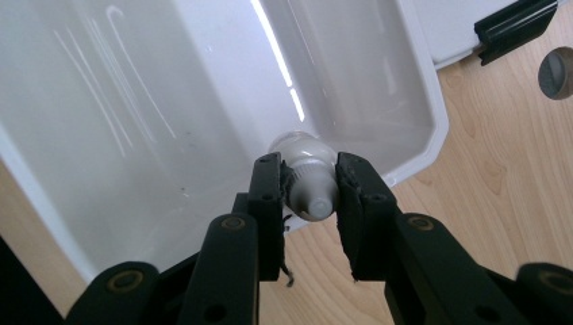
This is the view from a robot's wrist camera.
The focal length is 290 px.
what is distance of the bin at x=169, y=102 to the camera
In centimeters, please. 23.5 cm
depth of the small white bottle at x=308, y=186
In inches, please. 3.8 in
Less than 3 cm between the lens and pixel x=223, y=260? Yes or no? no
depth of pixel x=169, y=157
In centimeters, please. 24.2 cm
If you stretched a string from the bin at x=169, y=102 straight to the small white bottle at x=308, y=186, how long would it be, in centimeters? 18.1 cm
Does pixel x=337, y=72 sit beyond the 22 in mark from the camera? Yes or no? no
